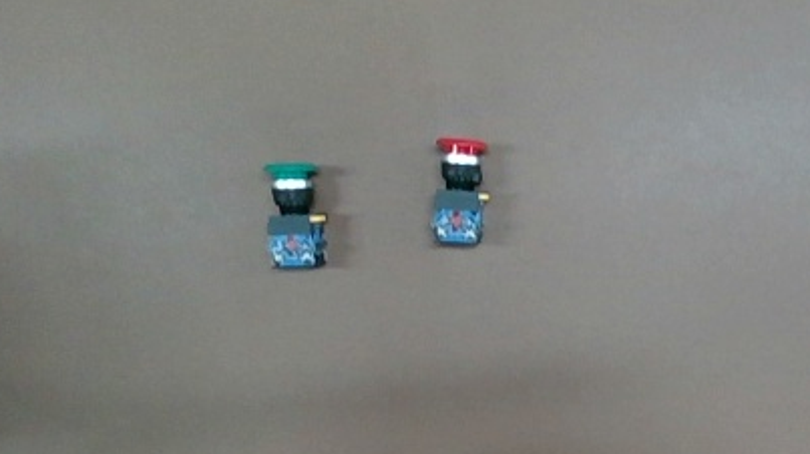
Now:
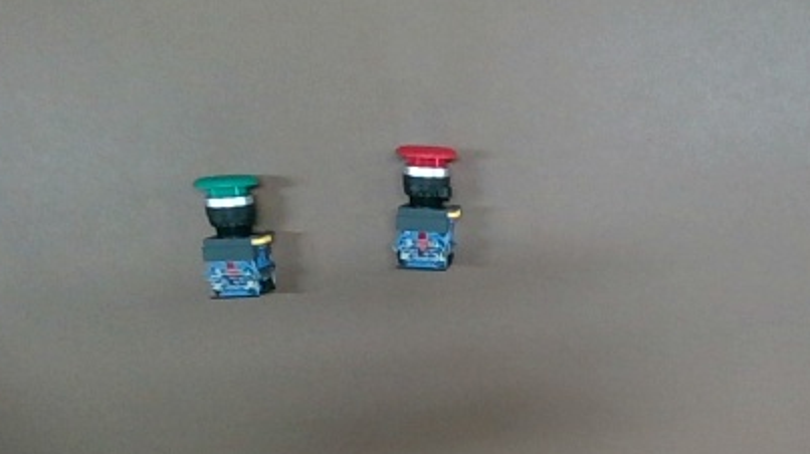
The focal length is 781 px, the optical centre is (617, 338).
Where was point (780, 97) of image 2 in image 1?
[763, 100]
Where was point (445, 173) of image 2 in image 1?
[477, 162]
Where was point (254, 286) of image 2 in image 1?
[309, 257]
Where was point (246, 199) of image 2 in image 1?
[306, 183]
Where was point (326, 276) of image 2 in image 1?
[371, 252]
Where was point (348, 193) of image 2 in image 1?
[393, 181]
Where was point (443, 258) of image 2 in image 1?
[473, 234]
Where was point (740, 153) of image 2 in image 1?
[730, 147]
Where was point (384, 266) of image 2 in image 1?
[422, 242]
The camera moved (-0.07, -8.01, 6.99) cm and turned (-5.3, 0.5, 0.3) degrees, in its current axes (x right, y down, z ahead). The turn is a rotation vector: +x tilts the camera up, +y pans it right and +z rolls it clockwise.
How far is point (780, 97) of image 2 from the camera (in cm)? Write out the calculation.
In image 1: (763, 100)
Lens distortion: small
Without the rotation = (763, 100) rotated by (5.3, -0.5, -0.3) degrees = (759, 18)
Parallax in y = 18 - 97 = -79 px
Pixels from centre = 18 - 338 = -320 px
Depth = (focal length · move down - pixels from centre · move ahead) / parallax = (781 · (-8.01) - (-320) · 6.99) / (-79) = (-6255.81 - (-2236.8)) / (-79) = -4019.01 / (-79) = 50.9 cm
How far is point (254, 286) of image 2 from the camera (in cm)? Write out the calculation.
In image 1: (309, 257)
Lens distortion: small
Without the rotation = (309, 257) rotated by (5.3, -0.5, -0.3) degrees = (296, 184)
Parallax in y = 184 - 286 = -102 px
Pixels from centre = 184 - 338 = -154 px
Depth = (focal length · move down - pixels from centre · move ahead) / parallax = (781 · (-8.01) - (-154) · 6.99) / (-102) = (-6255.81 - (-1076.46)) / (-102) = -5179.35 / (-102) = 50.8 cm
